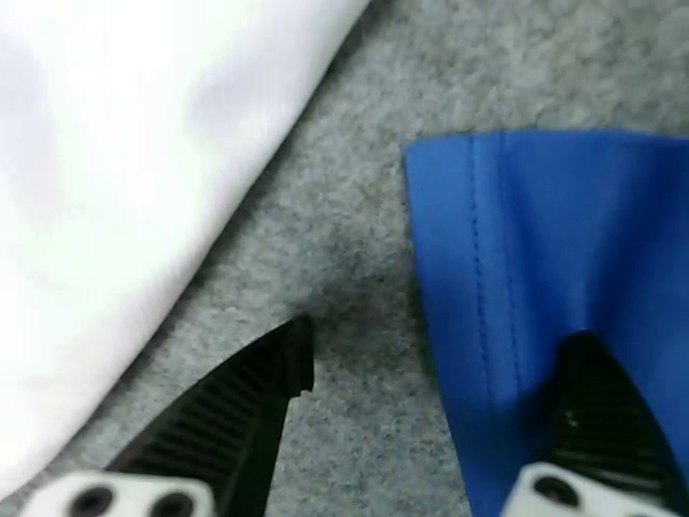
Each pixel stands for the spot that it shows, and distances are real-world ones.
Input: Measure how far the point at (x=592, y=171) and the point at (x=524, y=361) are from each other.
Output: 4.3 cm
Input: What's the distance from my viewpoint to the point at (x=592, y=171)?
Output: 9.8 cm
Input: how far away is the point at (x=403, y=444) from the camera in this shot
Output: 13.2 cm
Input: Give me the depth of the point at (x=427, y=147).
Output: 9.7 cm
